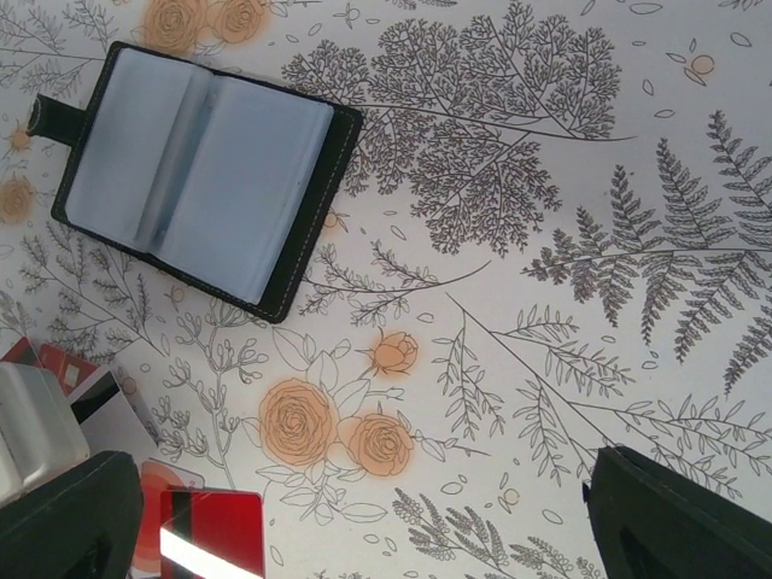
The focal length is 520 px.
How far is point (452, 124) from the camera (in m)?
0.222
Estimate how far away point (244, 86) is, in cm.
24.7
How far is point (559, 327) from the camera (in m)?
0.203
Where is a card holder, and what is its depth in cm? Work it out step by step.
Position in the image: (209, 156)
Edge pixels: (140, 258), (217, 70)
Apparent size = sqrt((217 - 140)^2 + (258 - 70)^2) = 203 px
Actual size: about 10.1 cm
Distance from the camera = focal length * actual size / apparent size = 520 * 10.1 / 203 = 25.9 cm
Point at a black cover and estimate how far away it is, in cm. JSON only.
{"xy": [50, 120], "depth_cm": 26.8}
